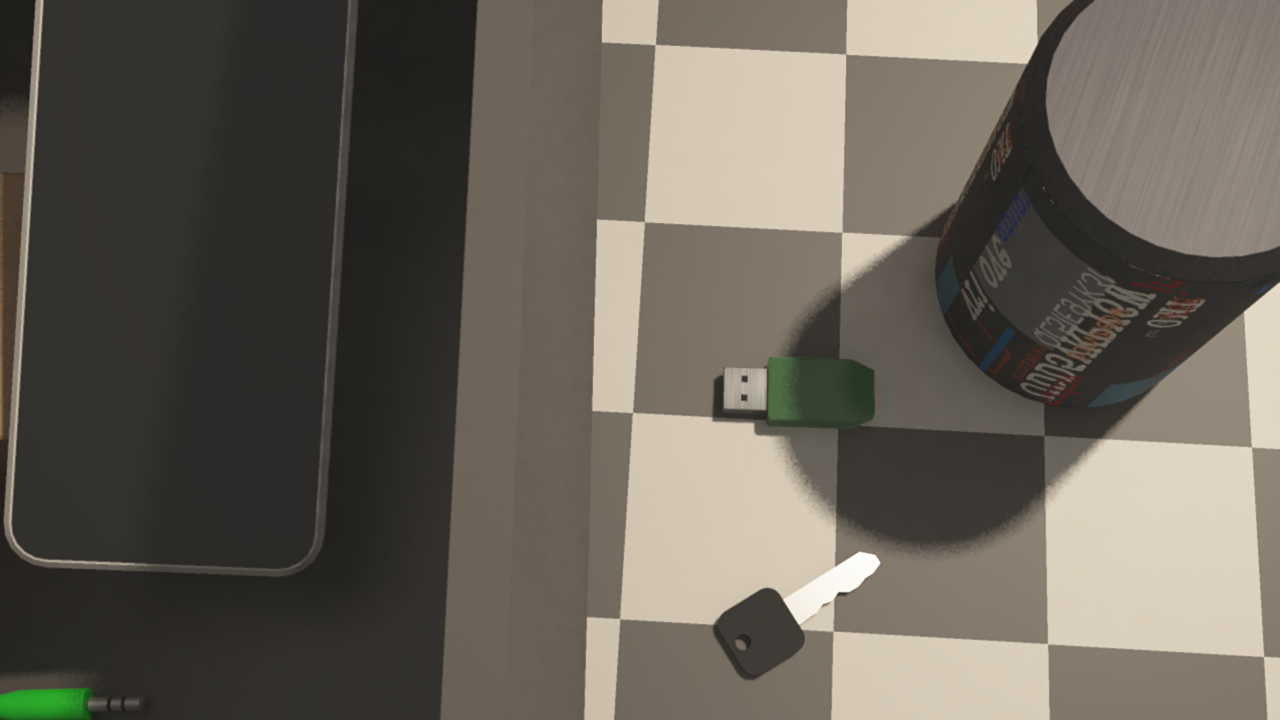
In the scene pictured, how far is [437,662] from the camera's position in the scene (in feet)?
1.279

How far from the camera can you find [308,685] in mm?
388

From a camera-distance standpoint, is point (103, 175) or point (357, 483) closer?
point (103, 175)

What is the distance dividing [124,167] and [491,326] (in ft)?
0.622

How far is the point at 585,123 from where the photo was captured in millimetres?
350

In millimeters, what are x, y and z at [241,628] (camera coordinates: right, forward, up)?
(-104, 393, -70)

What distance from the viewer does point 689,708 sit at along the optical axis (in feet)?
1.277

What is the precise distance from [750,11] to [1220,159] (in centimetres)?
17.1

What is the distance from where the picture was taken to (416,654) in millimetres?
391

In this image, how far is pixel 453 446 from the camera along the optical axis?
0.406 metres

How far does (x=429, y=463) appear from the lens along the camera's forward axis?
0.405 metres

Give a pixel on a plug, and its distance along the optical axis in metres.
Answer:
(62, 704), 0.379 metres

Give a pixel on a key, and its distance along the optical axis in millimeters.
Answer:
(786, 615), 393 millimeters

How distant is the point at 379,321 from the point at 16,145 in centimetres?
11.9

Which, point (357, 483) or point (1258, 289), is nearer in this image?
point (1258, 289)

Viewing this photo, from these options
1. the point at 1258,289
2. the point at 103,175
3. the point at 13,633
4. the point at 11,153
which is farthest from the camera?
the point at 11,153

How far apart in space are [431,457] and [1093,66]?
0.196 metres

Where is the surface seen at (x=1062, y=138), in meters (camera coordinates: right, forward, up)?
(0.088, 0.314, 0.046)

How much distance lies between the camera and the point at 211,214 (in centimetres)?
34.7
